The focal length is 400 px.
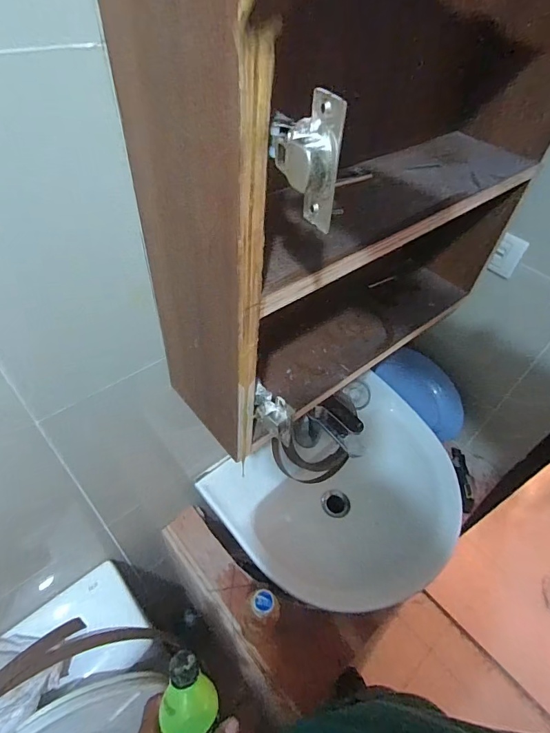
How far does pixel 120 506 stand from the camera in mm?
775

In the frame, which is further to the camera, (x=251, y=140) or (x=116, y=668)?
(x=116, y=668)

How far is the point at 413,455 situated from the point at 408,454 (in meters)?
0.012

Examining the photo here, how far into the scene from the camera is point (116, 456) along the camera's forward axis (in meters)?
0.770

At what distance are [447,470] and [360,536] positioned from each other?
219 mm

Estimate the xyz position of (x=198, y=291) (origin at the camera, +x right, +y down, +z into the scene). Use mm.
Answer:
(-63, -62, 330)

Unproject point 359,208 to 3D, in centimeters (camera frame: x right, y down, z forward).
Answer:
(8.4, -15.8, 40.1)

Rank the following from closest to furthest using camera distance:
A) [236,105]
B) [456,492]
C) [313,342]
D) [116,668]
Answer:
[236,105] → [313,342] → [116,668] → [456,492]

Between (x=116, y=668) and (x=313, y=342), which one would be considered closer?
(x=313, y=342)

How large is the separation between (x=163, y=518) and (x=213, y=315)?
2.033 feet

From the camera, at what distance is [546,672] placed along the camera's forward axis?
4.073 ft

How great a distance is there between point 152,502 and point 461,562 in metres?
1.205

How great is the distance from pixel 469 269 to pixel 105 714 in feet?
2.804

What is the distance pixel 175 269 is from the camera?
0.343 meters

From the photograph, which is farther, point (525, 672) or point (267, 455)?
point (525, 672)

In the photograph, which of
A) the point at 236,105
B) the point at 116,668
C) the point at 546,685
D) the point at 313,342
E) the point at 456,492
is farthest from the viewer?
the point at 546,685

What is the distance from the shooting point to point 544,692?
1.213m

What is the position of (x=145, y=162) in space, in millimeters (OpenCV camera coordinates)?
(-94, -148, 292)

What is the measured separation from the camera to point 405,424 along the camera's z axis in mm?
884

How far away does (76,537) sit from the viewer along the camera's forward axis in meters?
0.727

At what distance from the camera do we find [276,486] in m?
0.759

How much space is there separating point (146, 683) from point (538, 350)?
2.788 feet

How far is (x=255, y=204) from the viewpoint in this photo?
0.775 feet
